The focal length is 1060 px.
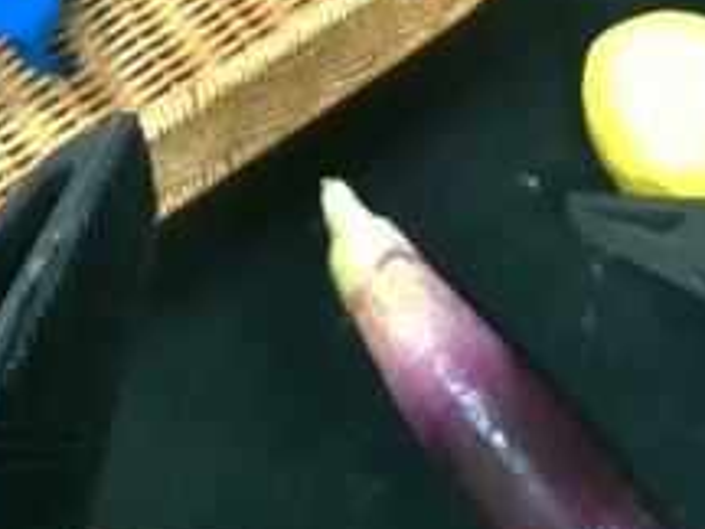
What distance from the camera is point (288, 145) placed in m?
0.36

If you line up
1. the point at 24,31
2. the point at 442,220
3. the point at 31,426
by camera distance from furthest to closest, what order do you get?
the point at 442,220
the point at 24,31
the point at 31,426

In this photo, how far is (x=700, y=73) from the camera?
32.1 centimetres

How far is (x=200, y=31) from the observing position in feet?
1.20

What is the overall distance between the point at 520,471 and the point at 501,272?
0.08 meters

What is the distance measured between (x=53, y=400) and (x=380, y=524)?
0.805ft

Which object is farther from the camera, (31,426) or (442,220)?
(442,220)

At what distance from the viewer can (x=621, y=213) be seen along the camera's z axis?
0.31 m

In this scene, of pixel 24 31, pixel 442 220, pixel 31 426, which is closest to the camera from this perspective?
pixel 31 426

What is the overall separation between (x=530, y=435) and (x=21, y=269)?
22.6cm

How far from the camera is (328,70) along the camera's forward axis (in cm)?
33.7

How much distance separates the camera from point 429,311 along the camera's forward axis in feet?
1.04

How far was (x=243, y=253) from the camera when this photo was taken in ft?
1.16

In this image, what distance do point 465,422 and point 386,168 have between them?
0.324 feet

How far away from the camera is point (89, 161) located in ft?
0.37

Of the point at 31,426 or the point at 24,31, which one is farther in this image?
the point at 24,31

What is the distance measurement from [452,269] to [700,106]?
0.10 metres

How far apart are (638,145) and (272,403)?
0.460 ft

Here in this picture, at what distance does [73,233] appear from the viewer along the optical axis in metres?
0.10

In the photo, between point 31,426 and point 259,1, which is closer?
point 31,426

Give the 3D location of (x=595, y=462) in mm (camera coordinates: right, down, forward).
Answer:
(71, 57, 306)

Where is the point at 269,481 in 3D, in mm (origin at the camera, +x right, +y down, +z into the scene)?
(-24, 66, 334)

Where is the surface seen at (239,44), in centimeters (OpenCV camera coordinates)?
(-3.8, -7.7, 36.6)
